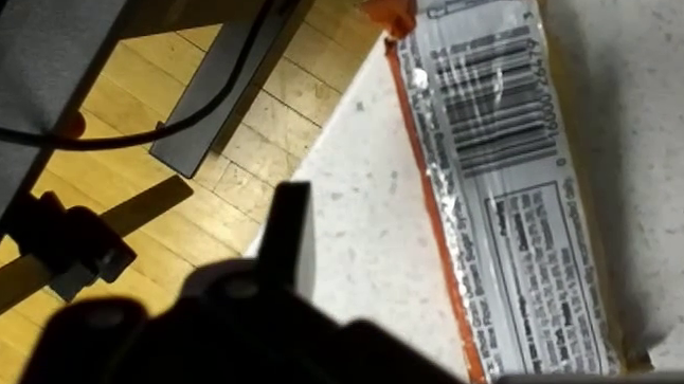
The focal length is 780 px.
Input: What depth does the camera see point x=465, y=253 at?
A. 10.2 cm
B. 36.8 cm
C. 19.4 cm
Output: C.
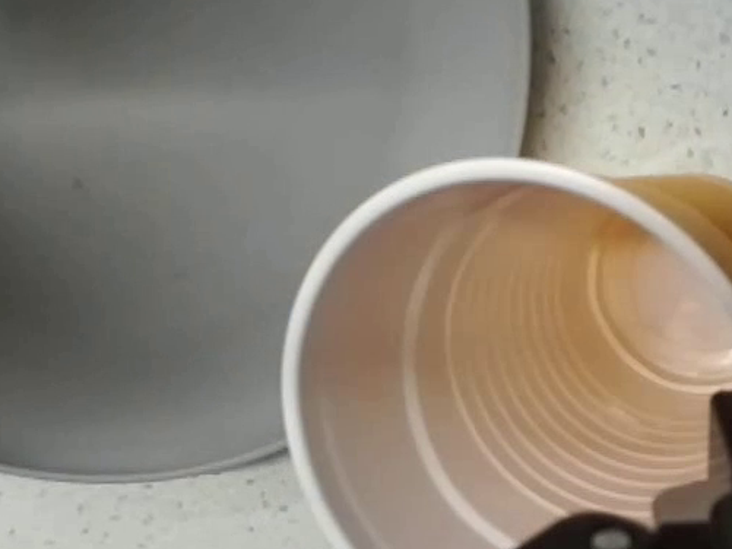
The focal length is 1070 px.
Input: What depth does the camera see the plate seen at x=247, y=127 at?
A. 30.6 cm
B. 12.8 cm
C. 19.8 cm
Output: A.
